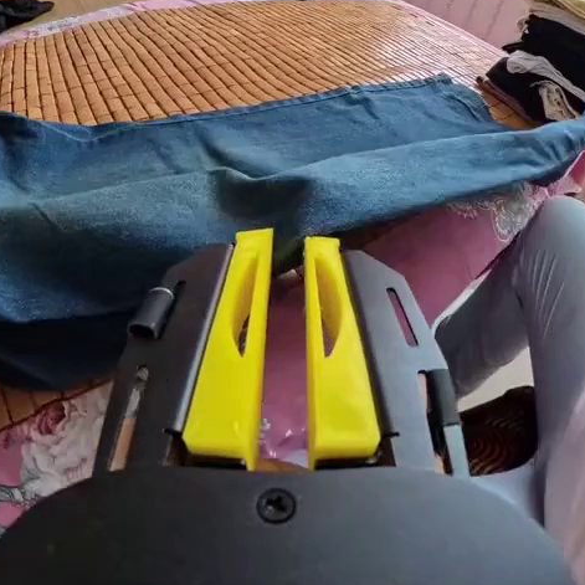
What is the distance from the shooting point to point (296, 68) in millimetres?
532

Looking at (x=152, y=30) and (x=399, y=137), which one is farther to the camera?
(x=152, y=30)

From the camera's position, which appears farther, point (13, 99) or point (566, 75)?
point (566, 75)

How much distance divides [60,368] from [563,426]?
514 millimetres

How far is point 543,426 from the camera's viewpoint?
39.3 cm

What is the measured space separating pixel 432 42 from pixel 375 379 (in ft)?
3.448

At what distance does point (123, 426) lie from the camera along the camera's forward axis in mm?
67

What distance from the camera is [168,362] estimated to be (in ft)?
0.256

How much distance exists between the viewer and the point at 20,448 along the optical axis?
0.632 feet

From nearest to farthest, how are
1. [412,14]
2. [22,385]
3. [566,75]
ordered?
[22,385] → [566,75] → [412,14]

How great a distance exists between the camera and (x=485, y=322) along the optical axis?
60.5 cm

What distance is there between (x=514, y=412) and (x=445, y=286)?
11.95 inches

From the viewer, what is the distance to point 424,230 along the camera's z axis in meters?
0.362

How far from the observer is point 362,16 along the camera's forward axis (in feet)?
2.608

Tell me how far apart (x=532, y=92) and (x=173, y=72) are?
707 millimetres

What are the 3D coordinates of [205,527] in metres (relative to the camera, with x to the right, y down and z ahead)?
(-0.013, 0.038, 0.049)

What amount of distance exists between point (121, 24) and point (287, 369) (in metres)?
0.823

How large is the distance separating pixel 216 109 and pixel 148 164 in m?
0.158

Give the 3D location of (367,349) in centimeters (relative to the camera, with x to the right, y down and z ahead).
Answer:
(1.8, 1.4, 8.4)

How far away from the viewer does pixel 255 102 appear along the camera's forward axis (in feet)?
1.496

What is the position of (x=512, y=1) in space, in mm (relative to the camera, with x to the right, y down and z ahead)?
(1061, -1303, 1059)

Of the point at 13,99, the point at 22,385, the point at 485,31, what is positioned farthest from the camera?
the point at 485,31

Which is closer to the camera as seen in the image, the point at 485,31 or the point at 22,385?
the point at 22,385
